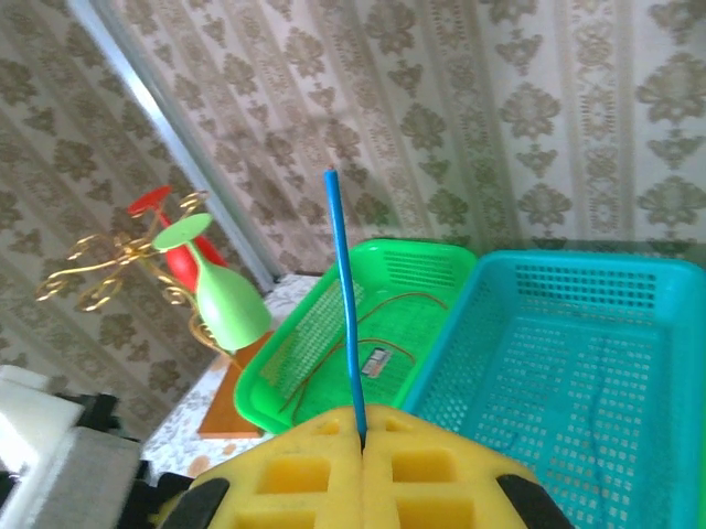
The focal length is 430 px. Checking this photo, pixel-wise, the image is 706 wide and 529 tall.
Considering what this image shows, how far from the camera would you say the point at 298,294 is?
0.920 m

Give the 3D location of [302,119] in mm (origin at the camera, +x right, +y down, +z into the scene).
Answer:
(-85, -230, 682)

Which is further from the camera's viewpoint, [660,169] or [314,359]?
[314,359]

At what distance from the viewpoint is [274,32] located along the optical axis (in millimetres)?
597

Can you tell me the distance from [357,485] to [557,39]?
506 millimetres

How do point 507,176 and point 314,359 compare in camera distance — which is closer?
point 507,176

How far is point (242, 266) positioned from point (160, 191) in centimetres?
34.7

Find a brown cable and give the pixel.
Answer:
[381, 304]

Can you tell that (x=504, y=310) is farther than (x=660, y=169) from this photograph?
Yes

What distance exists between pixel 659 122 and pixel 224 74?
1.997 ft

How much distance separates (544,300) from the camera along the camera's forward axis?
24.42 inches

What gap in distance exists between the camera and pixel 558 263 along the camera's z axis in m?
0.571

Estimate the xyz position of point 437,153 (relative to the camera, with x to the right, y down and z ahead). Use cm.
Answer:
(11.4, -15.6, 60.6)

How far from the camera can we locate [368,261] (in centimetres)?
79.1

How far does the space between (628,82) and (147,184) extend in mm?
770

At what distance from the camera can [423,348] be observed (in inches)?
26.47

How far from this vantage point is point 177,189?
858 mm

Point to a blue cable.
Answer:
(344, 298)

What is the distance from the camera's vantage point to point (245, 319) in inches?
21.93
